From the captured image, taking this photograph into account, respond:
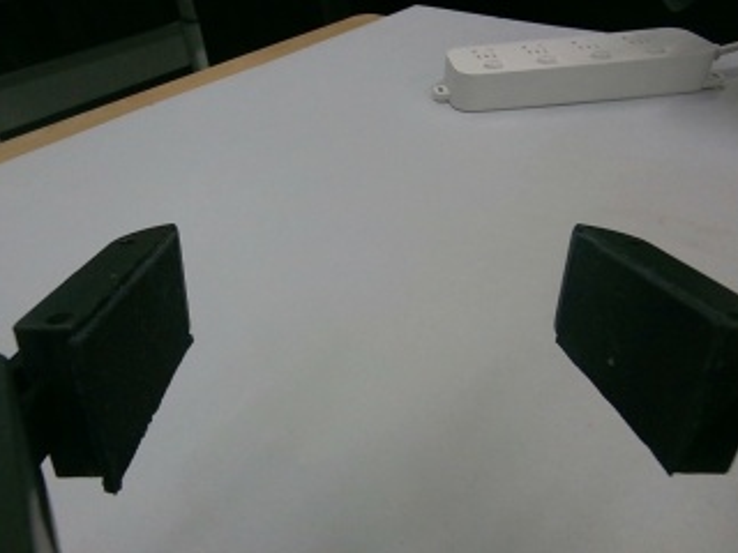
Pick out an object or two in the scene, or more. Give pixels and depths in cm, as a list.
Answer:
- strip [577, 67]: 39.5 cm

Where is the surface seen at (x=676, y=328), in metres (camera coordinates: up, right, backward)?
(-0.008, 0.048, -0.081)

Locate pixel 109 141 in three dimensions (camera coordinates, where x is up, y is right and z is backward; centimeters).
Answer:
(11.5, -22.2, -41.1)

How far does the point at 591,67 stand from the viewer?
0.40 m

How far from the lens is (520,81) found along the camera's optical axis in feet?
1.30

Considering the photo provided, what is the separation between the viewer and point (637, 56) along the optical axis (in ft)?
1.30

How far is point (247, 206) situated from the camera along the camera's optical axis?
323 mm

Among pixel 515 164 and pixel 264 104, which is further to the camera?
pixel 264 104

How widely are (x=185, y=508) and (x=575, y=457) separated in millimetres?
140

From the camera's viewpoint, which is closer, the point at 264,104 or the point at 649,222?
the point at 649,222

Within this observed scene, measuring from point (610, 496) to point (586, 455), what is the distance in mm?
16

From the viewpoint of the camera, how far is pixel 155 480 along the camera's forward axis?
0.18 metres

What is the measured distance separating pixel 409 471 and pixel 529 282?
0.394 feet

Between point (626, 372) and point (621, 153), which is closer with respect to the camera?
point (626, 372)

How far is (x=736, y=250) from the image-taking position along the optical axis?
267 mm

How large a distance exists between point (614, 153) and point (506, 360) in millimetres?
210

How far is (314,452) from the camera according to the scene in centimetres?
18.8

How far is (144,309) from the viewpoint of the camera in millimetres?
83
